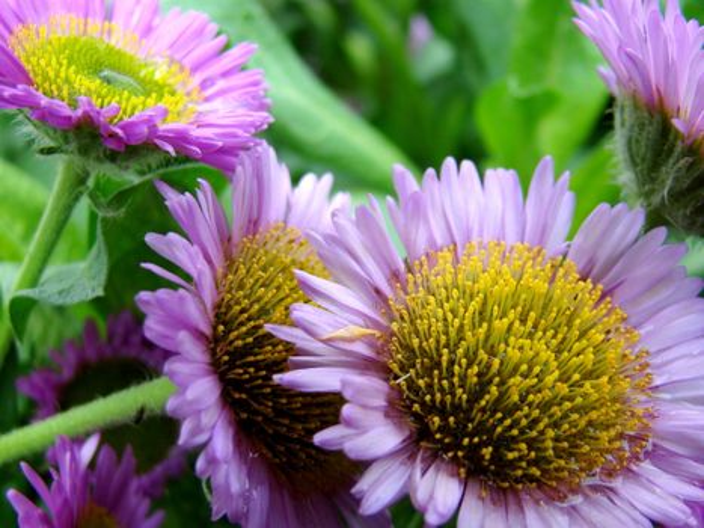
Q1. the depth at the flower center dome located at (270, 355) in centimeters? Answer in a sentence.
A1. Its depth is about 12.8 cm.

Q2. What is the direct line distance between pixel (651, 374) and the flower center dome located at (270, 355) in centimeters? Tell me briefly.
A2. Looks like 3.3 cm.

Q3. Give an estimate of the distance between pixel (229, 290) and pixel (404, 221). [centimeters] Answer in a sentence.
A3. That's roughly 1.5 cm.

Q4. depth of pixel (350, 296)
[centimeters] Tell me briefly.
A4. Estimated at 12.4 cm.

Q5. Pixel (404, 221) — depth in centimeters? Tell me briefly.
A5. Maybe 13.0 cm.

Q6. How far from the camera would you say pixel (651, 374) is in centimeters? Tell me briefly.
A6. Somewhere near 13.4 cm.

